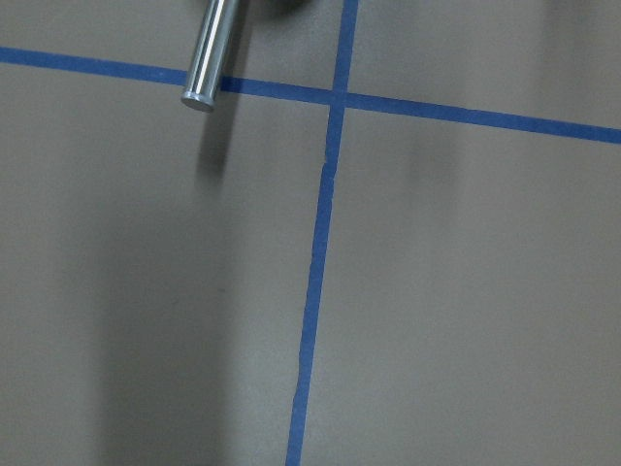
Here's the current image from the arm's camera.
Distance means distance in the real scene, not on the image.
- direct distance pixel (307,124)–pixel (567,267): 208 mm.
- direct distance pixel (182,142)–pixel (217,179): 34 mm.
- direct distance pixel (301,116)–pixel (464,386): 219 mm.
